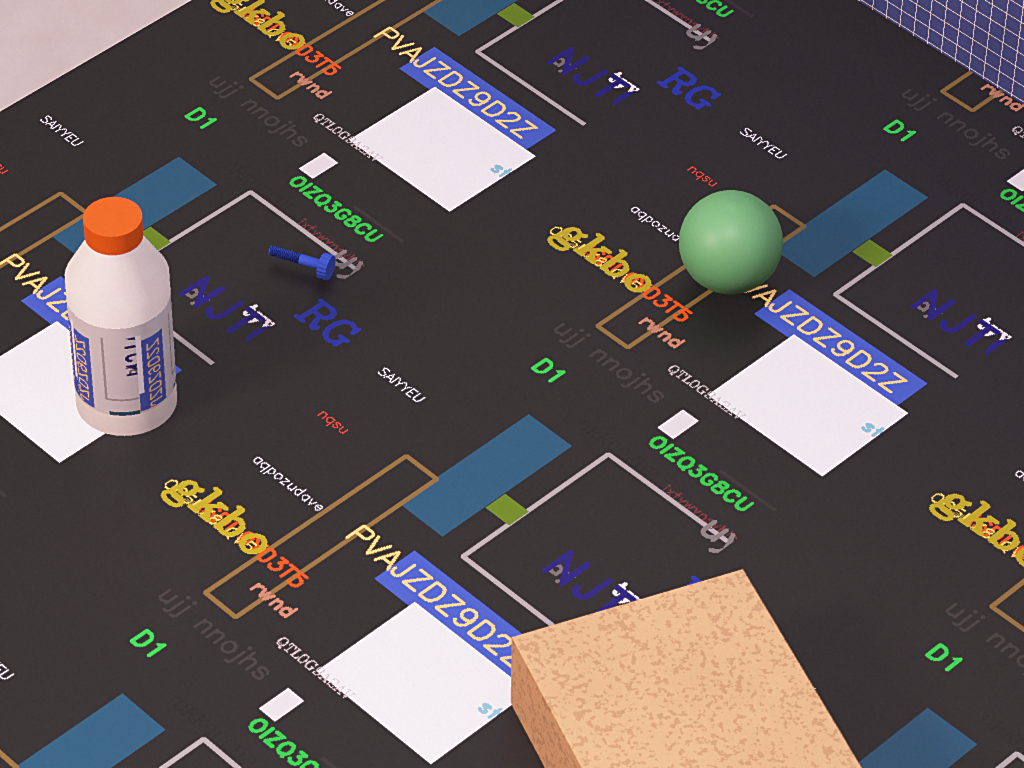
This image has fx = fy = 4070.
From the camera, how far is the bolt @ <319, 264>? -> About 7.3 ft.
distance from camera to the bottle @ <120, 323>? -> About 6.9 ft.
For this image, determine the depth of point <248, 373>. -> About 7.2 ft.
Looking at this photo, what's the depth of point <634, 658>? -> About 6.5 ft.
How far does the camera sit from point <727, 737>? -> About 6.4 ft.
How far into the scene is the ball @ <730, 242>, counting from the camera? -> About 7.2 ft.
